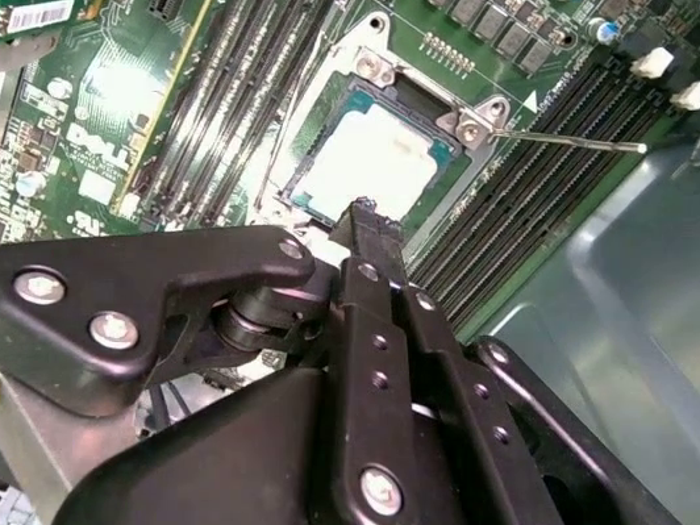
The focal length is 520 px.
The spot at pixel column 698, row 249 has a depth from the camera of 0.179 metres.
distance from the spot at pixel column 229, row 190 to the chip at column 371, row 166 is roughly 0.060 metres
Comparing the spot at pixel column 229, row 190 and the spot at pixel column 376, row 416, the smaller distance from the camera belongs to the spot at pixel column 376, row 416.
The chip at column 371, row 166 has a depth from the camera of 0.209 metres.
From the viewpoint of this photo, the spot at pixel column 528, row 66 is 0.192 metres away.
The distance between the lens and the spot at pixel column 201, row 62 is 0.189 metres.
